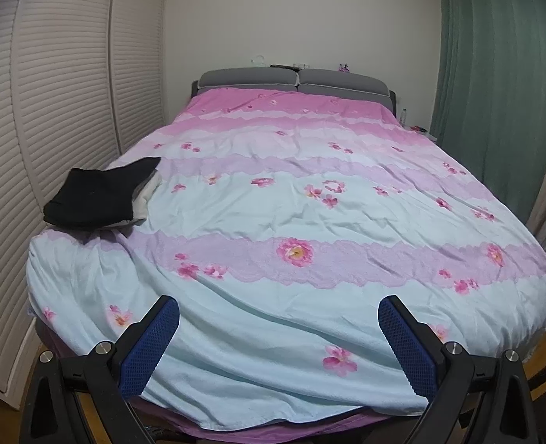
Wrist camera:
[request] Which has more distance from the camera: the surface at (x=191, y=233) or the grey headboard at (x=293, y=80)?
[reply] grey headboard at (x=293, y=80)
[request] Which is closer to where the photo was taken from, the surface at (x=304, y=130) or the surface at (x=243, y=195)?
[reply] surface at (x=243, y=195)
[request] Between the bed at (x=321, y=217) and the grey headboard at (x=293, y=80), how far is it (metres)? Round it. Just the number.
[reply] 1.80
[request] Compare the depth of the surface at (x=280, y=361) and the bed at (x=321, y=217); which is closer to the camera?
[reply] surface at (x=280, y=361)
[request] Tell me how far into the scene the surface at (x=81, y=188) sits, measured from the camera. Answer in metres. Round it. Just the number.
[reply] 0.51
